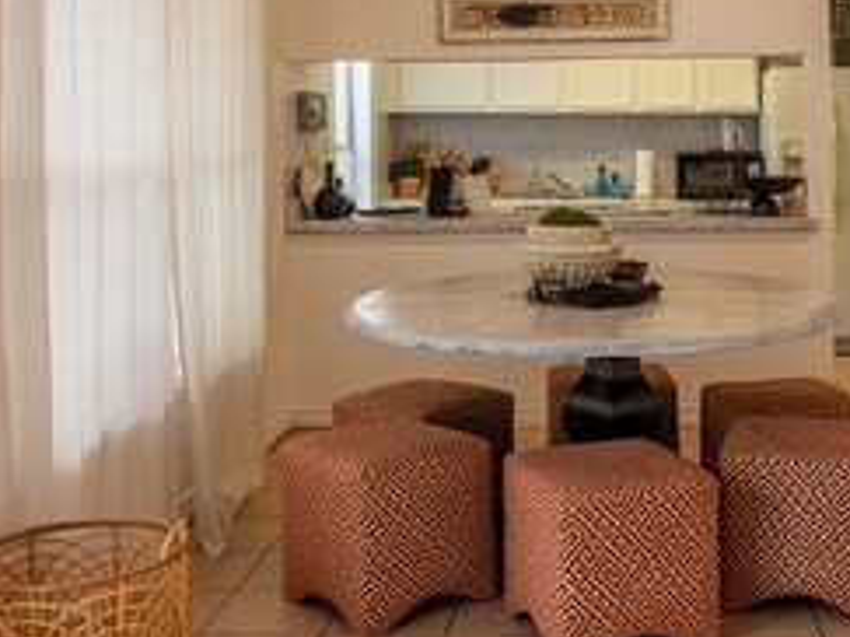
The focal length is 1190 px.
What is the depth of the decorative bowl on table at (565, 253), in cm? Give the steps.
Opposite edges: (523, 248), (619, 248)
Real size ≈ 25.6 cm
Apparent size = 619 − 523 = 96 px
Depth = focal length × real size ÷ apparent size = 1190 × 25.6 ÷ 96 = 317.3 cm
